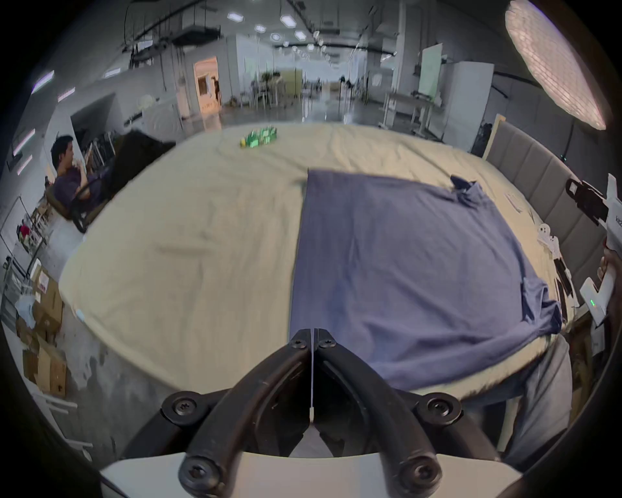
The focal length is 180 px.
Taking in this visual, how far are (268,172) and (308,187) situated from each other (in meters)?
0.144

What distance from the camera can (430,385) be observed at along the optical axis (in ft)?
0.515

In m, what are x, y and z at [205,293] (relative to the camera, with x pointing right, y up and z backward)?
(-0.154, -0.064, -0.237)

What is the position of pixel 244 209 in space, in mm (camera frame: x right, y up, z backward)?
(-136, 82, -355)

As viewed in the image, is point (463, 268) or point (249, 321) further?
point (463, 268)

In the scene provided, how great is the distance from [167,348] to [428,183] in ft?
2.290

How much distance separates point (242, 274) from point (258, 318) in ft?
0.243

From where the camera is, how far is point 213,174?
1.527ft

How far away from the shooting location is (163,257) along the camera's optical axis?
27.4 cm

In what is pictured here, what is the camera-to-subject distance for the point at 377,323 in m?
0.214

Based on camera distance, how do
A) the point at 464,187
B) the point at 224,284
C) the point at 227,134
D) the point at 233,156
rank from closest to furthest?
the point at 224,284 → the point at 464,187 → the point at 233,156 → the point at 227,134

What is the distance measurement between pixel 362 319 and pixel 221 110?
728.4 centimetres

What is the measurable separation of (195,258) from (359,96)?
7419 millimetres

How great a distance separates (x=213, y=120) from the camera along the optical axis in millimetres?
3677

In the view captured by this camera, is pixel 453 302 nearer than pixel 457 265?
Yes

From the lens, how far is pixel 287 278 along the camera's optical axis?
257 mm

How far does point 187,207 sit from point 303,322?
1.232ft

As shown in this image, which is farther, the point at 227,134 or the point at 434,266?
the point at 227,134

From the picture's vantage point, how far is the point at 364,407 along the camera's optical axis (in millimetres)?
46

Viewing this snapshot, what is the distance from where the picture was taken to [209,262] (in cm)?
27.2

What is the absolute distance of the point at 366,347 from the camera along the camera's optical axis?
19.6cm

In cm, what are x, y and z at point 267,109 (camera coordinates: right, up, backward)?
(-117.4, 381.1, -397.0)

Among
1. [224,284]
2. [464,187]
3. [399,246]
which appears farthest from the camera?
[464,187]
